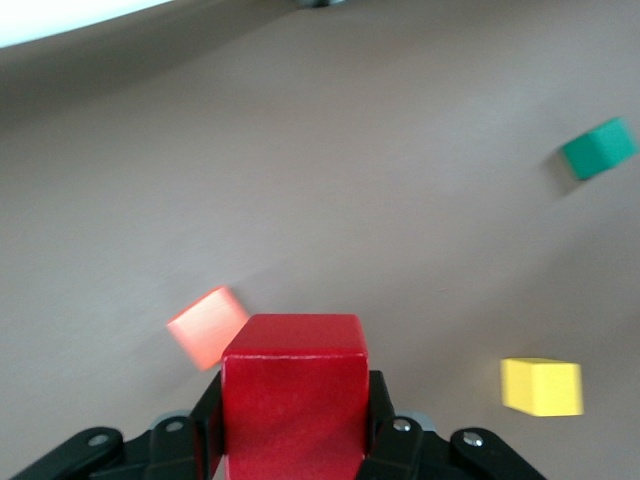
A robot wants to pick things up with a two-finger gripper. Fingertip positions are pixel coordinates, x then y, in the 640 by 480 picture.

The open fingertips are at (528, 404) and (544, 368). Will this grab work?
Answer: No

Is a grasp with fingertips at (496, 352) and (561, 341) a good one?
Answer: No

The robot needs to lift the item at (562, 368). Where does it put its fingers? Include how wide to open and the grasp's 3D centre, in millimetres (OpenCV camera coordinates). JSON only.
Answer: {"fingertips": [[523, 422], [544, 348]], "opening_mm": 82, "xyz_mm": [226, 150, 411]}

